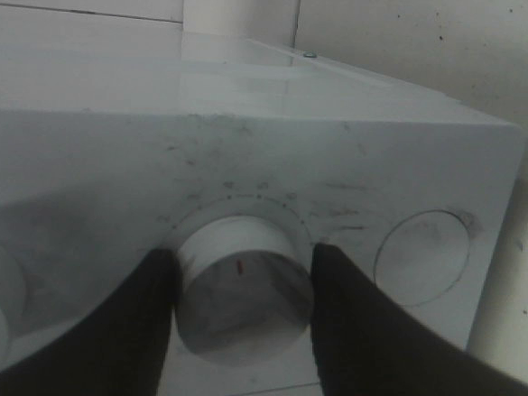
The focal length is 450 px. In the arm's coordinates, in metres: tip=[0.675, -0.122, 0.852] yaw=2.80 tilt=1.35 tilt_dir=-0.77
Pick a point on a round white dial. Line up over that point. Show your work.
Round white dial: at (243, 291)
Where the gripper would land: (239, 279)
Offset right in the image: about 0.008 m
Offset up in the image: about -0.001 m
Image right, in the arm's axes = (cos(yaw), sin(yaw)) = (cos(2.80), sin(2.80)) = (-0.942, 0.335)
Image up, in the arm's axes = (-sin(yaw), cos(yaw)) = (-0.335, -0.942)
Move = offset right * image right + offset up * image up = 0.008 * (-0.942, 0.335) + (-0.001) * (-0.335, -0.942) = (-0.007, 0.004) m
Goal = tip + move = (0.675, -0.122) + (-0.007, 0.004) = (0.668, -0.118) m
Distance to move = sqrt((-0.007)^2 + 0.004^2) = 0.008 m
Lined up already (within 0.02 m)? 0.008 < 0.02, so yes
